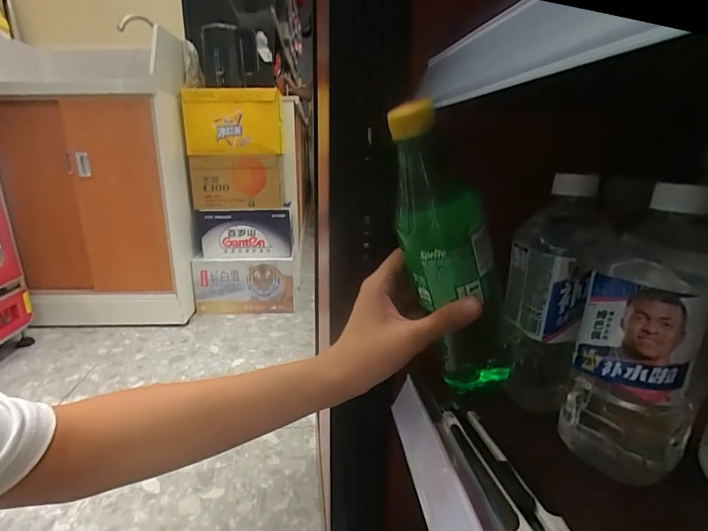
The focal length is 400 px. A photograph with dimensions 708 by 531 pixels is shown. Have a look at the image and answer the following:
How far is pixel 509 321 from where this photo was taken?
35.5 cm

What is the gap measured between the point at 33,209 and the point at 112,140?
44.6cm

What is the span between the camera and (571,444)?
311 mm

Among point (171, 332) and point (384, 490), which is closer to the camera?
point (384, 490)

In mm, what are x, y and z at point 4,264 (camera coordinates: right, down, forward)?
(-1201, -3, 1252)

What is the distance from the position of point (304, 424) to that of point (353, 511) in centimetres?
55.6

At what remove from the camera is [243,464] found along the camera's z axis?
0.87 meters

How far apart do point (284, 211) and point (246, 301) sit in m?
0.41

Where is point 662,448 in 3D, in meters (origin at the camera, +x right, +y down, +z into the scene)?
(0.198, 0.118, 0.279)

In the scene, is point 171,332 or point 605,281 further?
point 171,332

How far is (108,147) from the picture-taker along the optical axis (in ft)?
4.34

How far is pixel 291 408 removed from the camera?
0.30m

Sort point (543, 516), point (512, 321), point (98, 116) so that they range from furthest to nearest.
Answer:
point (98, 116)
point (512, 321)
point (543, 516)

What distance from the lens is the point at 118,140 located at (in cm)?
130.7

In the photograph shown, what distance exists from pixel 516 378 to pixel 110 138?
4.845 feet

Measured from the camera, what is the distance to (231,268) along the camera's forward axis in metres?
1.62

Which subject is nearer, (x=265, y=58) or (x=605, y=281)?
(x=605, y=281)

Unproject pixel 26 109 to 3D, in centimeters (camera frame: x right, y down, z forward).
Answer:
(-116.2, -55.3, 129.7)

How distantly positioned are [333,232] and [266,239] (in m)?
0.48

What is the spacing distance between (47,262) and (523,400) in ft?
5.66

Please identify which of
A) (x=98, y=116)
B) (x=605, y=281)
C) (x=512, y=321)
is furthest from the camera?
(x=98, y=116)

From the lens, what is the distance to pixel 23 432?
23.8 centimetres

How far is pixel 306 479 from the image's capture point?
811 mm
